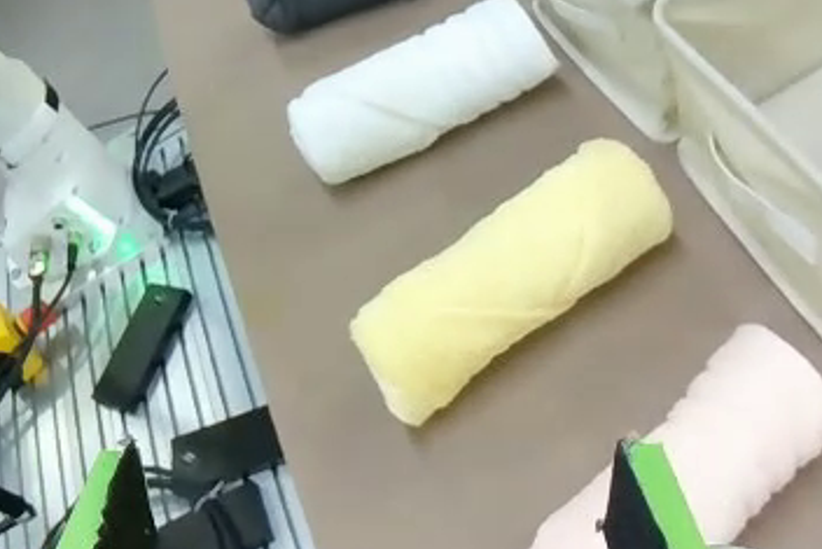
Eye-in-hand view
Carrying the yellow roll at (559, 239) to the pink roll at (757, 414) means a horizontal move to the right in the frame.
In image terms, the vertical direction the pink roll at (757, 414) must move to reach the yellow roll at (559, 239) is up.
